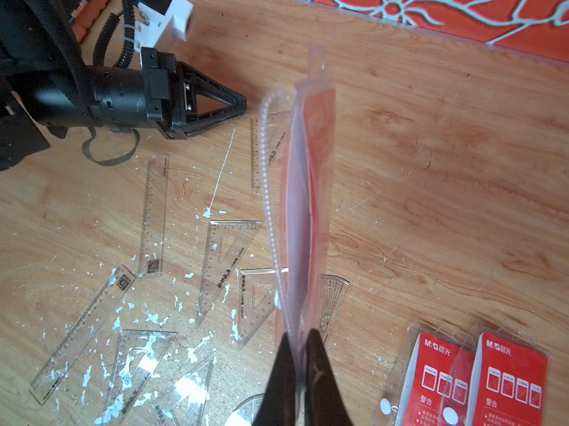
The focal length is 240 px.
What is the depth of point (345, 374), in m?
0.264
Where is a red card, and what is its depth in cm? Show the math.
Position in the image: (445, 361)
Opposite edges: (413, 379), (467, 390)
Size in the image = sqrt((467 - 413)^2 + (390 - 379)^2) = 55 px
Physical size: about 5.5 cm
Distance from the camera = focal length * physical size / size in the image = 240 * 5.5 / 55 = 24.0 cm
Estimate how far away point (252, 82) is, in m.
0.371
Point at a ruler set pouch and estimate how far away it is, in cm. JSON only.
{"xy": [424, 397], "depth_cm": 23.9}
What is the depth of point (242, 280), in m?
0.298
